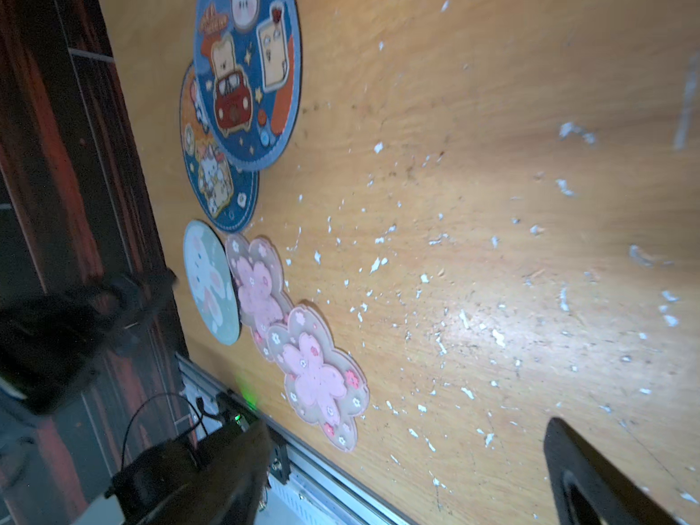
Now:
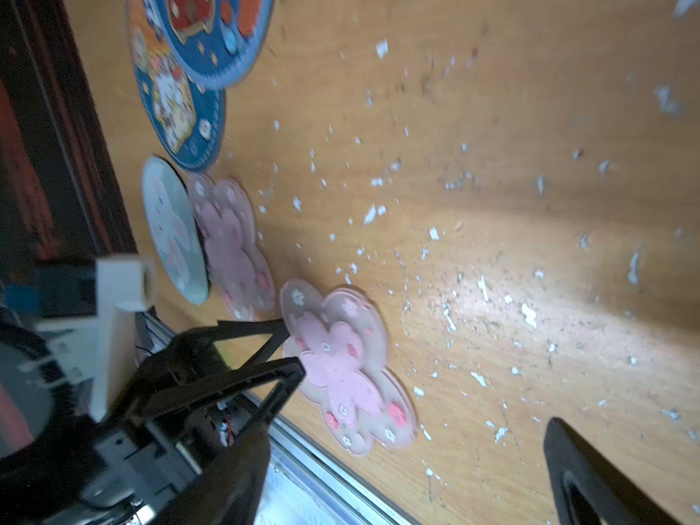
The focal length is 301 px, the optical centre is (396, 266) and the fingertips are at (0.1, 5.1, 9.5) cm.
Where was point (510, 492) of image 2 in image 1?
[502, 491]
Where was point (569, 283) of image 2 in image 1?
[522, 311]
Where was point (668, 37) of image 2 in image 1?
[559, 150]
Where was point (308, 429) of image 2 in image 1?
[329, 454]
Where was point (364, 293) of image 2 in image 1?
[373, 327]
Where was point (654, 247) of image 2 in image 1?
[573, 283]
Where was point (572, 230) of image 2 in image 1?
[519, 273]
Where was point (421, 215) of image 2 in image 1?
[414, 265]
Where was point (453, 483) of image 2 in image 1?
[456, 490]
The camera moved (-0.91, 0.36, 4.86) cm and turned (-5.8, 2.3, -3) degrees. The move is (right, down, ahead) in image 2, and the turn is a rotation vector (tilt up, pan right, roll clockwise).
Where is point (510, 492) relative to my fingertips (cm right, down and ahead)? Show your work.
In image 1: (502, 491)
Lens distortion: small
With the camera's turn undone = (502, 491) rotated by (5.8, -2.3, 3) degrees = (472, 449)
Shift in y = 449 − 492 = -43 px
Pixels from centre = 449 − 266 = 183 px
Depth = (focal length × move down − pixels from centre × move ahead) / shift = (301 × 0.36 − 183 × 4.86) / (-43) = (108.36 − 889.38) / (-43) = -781.02 / (-43) = 18.2 cm
Right of the camera ≈ 6.9 cm
Down from the camera ≈ 12.7 cm
From the fingertips = (right, down, depth) − fingertips = (6.9, 12.7, 18.2) − (0.1, 5.1, 9.5) = (6.8, 7.6, 8.7) cm
Would the fingertips close on that exact spot? no
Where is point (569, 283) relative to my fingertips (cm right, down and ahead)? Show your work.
In image 1: (522, 311)
Lens distortion: small
With the camera's turn undone = (522, 311) rotated by (5.8, -2.3, 3) degrees = (505, 286)
Shift in x = 505 − 569 = -64 px
Pixels from centre = 505 − 396 = 109 px
Depth = (focal length × move right − pixels from centre × move ahead) / shift = (301 × (-0.91) − 109 × 4.86) / (-64) = (-273.91 − 529.74) / (-64) = -803.65 / (-64) = 12.6 cm
Right of the camera = (x − centre x) × depth / focal length = (569 − 396) × 12.6 / 301 = 7.2 cm
Down from the camera = (y − centre y) × depth / focal length = (283 − 266) × 12.6 / 301 = 0.7 cm
From the fingertips = (right, down, depth) − fingertips = (7.2, 0.7, 12.6) − (0.1, 5.1, 9.5) = (7.1, -4.4, 3.1) cm
Would the fingertips close on that exact spot? no
